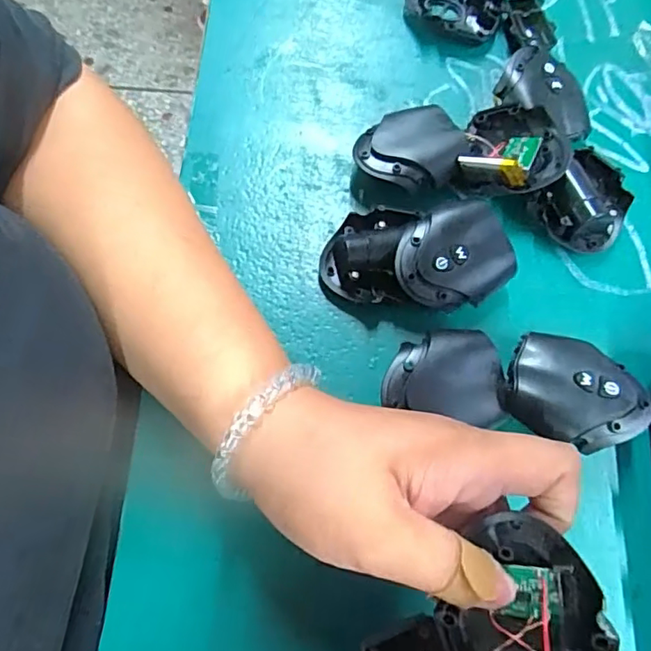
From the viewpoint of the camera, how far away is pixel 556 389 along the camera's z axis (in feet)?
0.846

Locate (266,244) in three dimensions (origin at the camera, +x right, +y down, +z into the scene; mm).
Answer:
(-33, -46, 306)

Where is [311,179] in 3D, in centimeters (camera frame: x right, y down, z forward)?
(-0.8, -8.5, 31.6)

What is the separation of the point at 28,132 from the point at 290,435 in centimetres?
17.6

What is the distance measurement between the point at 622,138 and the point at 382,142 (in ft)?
0.500

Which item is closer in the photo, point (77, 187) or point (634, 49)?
point (77, 187)

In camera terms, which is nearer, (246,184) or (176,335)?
(176,335)

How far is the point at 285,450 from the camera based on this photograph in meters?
0.200

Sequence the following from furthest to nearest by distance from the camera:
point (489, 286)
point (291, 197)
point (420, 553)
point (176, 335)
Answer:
point (291, 197) → point (489, 286) → point (176, 335) → point (420, 553)

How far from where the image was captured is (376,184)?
12.18 inches

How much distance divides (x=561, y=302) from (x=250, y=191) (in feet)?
0.596

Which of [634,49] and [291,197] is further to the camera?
[634,49]

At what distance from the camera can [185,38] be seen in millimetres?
1230

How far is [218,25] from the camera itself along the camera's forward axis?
34.5cm

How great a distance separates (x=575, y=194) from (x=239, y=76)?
0.208 m

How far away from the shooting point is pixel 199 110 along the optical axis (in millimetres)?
327

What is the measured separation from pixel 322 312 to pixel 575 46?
0.240m

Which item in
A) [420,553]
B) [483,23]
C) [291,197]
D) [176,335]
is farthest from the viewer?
[483,23]

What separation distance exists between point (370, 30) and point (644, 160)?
184 millimetres

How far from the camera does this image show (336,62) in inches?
13.36

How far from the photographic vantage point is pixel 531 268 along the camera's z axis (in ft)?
1.002

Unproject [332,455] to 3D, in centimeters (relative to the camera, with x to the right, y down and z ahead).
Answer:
(0.2, 4.4, 19.4)

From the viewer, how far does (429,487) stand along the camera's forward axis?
0.195 m
